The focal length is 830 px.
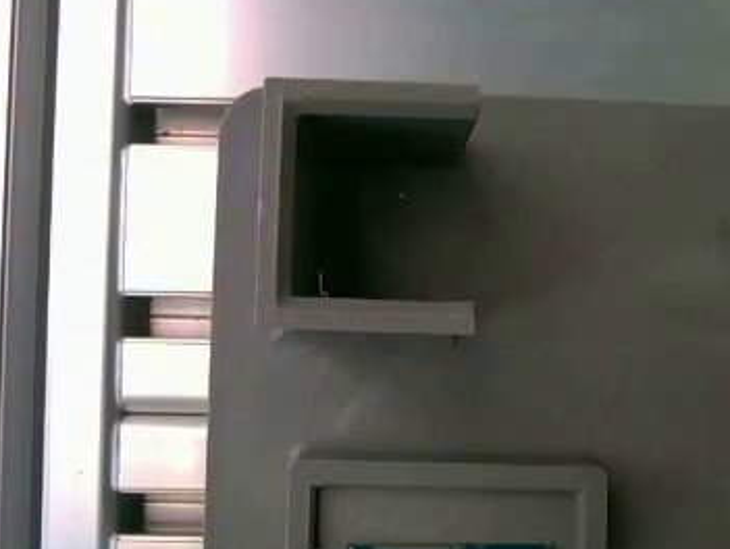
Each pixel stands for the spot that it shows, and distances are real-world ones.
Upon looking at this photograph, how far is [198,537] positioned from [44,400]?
4.2cm

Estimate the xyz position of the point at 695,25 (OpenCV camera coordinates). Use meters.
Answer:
(0.069, -0.052, 0.168)

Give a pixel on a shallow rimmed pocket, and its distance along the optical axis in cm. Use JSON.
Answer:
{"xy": [450, 495], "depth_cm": 15.0}

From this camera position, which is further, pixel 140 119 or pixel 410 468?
pixel 140 119

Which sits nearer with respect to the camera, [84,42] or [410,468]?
[410,468]

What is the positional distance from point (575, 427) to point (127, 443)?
90 millimetres

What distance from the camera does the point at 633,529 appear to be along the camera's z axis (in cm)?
15.8

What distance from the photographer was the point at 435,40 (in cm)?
17.0

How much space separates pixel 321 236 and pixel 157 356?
0.143 feet

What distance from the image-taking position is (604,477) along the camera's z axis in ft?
0.484

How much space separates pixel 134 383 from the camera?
16.9 centimetres

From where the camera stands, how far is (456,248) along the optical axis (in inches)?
6.38

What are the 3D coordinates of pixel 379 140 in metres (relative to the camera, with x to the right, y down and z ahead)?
(0.003, -0.023, 0.143)

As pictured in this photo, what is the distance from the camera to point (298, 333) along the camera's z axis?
0.162 m

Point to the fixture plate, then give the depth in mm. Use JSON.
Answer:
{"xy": [712, 421], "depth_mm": 159}

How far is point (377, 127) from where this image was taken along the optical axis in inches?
5.26

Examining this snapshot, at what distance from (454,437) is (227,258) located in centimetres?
5.7

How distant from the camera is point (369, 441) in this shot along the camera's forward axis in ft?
0.525
